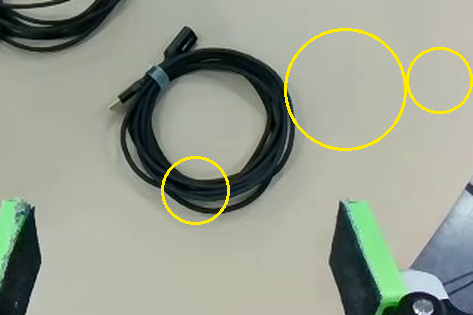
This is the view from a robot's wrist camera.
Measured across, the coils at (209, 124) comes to 134 millimetres.
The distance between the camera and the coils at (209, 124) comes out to 440 millimetres.
